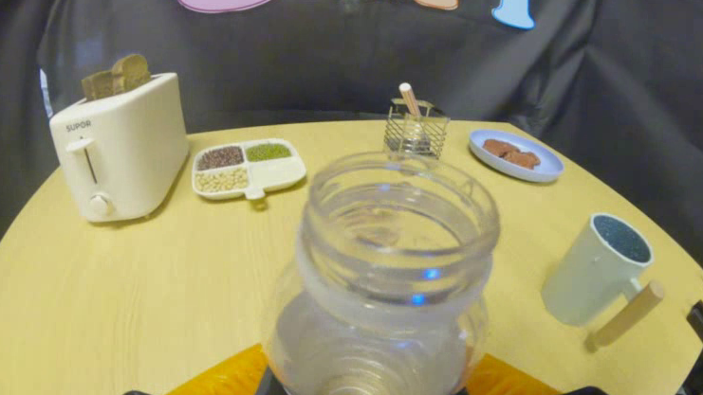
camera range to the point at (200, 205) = 0.355 meters
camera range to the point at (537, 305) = 0.253 meters
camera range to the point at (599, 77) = 0.815 meters
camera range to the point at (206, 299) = 0.233 meters
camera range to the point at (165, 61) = 0.555 meters
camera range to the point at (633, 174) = 0.787 meters
